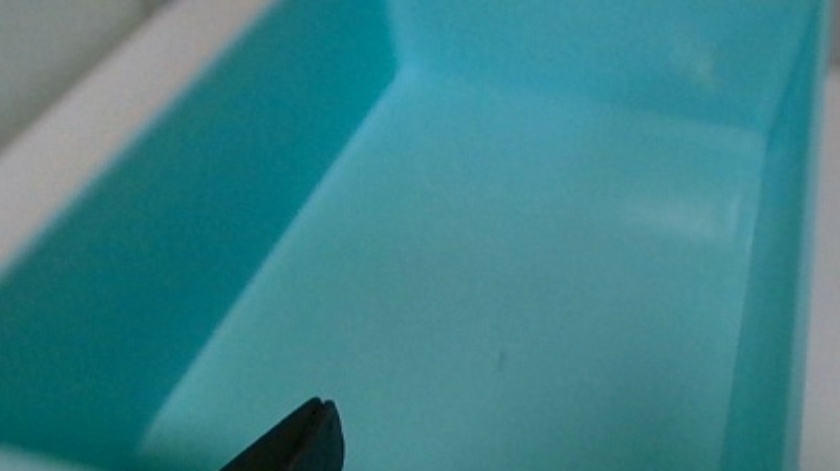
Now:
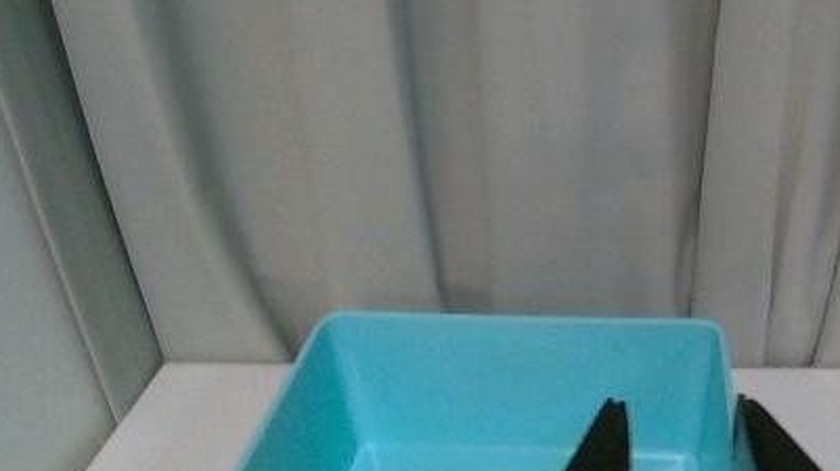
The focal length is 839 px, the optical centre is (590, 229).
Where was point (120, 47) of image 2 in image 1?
out of view
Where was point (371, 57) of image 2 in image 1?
out of view
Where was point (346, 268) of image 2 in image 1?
out of view
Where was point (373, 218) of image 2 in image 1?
out of view
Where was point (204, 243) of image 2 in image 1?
out of view
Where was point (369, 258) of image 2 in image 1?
out of view
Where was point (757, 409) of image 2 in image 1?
on the gripper
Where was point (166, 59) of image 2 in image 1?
out of view
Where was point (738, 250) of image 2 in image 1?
out of view
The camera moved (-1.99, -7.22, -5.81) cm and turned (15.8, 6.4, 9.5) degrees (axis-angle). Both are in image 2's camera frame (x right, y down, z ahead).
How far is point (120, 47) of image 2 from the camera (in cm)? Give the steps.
In image 1: out of view, so can't triangulate
Depth by eye ~ 45.3 cm
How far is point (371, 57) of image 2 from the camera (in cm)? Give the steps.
In image 1: out of view, so can't triangulate
Depth by eye ~ 45.5 cm
